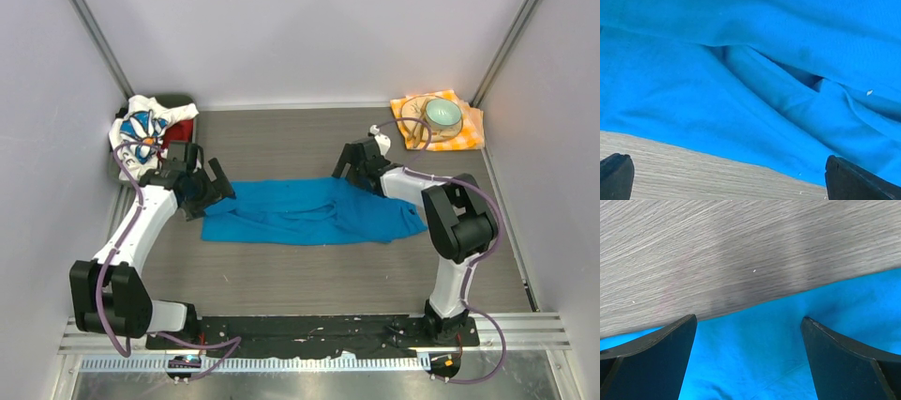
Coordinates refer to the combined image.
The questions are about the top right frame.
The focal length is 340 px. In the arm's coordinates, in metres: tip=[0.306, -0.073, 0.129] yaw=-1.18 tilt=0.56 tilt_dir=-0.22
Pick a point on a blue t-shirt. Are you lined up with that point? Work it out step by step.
Blue t-shirt: pixel (786, 57)
Spot straight below the gripper: (677, 83)
Offset right in the image ~ 0.085 m
Offset up in the image ~ 0.012 m
Image right, in the arm's axes = (cos(yaw), sin(yaw)) = (cos(-1.18), sin(-1.18)) = (0.381, -0.925)
Image up, in the arm's axes = (-sin(yaw), cos(yaw)) = (0.925, 0.381)
Move = offset right * image right + offset up * image up = 0.085 * (0.381, -0.925) + 0.012 * (0.925, 0.381) = (0.043, -0.074) m
Goal = tip + move = (0.306, -0.073) + (0.043, -0.074) = (0.349, -0.147) m
Distance to move = sqrt(0.043**2 + (-0.074)**2) = 0.086 m
Lined up (within 0.02 m)? 0.086 >= 0.02, so no
